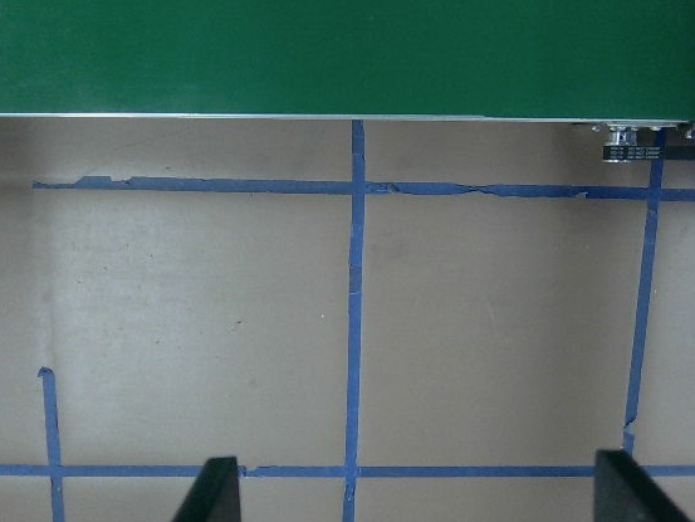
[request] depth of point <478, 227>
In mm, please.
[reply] About 466 mm.
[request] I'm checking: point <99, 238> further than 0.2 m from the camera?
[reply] Yes.
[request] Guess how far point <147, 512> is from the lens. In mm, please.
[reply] About 511 mm.
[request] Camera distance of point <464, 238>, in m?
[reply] About 0.467 m.
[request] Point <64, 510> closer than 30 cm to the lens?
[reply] No.
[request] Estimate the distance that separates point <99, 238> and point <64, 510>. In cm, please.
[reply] About 24.0 cm.
